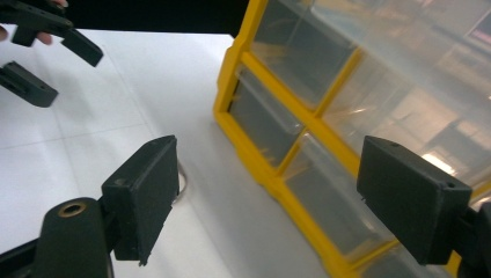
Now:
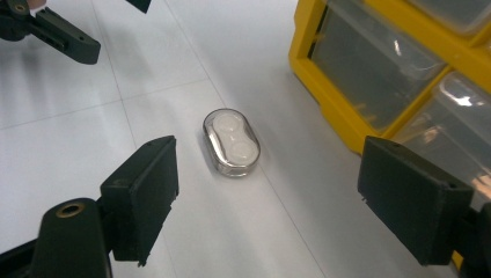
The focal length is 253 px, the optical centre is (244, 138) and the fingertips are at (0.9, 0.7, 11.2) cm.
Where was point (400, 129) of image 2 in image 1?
[285, 168]
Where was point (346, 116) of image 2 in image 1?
[254, 157]
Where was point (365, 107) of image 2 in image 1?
[267, 151]
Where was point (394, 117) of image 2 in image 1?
[281, 160]
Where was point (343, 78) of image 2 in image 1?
[251, 129]
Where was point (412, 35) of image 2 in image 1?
[287, 106]
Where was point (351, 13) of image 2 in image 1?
[253, 87]
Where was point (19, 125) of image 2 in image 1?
out of view
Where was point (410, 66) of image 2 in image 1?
[286, 125]
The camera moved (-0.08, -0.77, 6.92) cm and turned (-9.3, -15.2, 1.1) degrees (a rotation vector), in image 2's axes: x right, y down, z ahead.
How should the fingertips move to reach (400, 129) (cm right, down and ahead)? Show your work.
Same point in image 1: (285, 168)
Lens distortion: small
Corrected for the turn = (285, 168) rotated by (9.3, 15.2, -1.1) degrees = (359, 126)
Disparity in x = 359 − 400 = -41 px
Pixels from centre = 359 − 244 = 115 px
Depth = (focal length × move right − pixels from centre × move ahead) ÷ disparity = (253 × (-0.08) − 115 × 6.92) ÷ (-41) = (-20.24 − 795.8) ÷ (-41) = -816.04 ÷ (-41) = 19.9 cm
Right of the camera = (x − centre x) × depth ÷ focal length = (400 − 244) × 19.9 ÷ 253 = 12.3 cm
Down from the camera = (y − centre y) × depth ÷ focal length = (129 − 138) × 19.9 ÷ 253 = -0.7 cm
From the fingertips = (right, down, depth) − fingertips = (12.3, -0.7, 19.9) − (0.9, 0.7, 11.2) = (11.4, -1.4, 8.7) cm
Between the fingers? no
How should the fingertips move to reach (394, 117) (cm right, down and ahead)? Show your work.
Same point in image 1: (281, 160)
Lens distortion: small
Corrected for the turn = (281, 160) rotated by (9.3, 15.2, -1.1) degrees = (354, 117)
Disparity in x = 354 − 394 = -40 px
Pixels from centre = 354 − 244 = 110 px
Depth = (focal length × move right − pixels from centre × move ahead) ÷ disparity = (253 × (-0.08) − 110 × 6.92) ÷ (-40) = (-20.24 − 761.2) ÷ (-40) = -781.44 ÷ (-40) = 19.5 cm
Right of the camera = (x − centre x) × depth ÷ focal length = (394 − 244) × 19.5 ÷ 253 = 11.6 cm
Down from the camera = (y − centre y) × depth ÷ focal length = (117 − 138) × 19.5 ÷ 253 = -1.6 cm
From the fingertips = (right, down, depth) − fingertips = (11.6, -1.6, 19.5) − (0.9, 0.7, 11.2) = (10.7, -2.3, 8.3) cm
Between the fingers? no
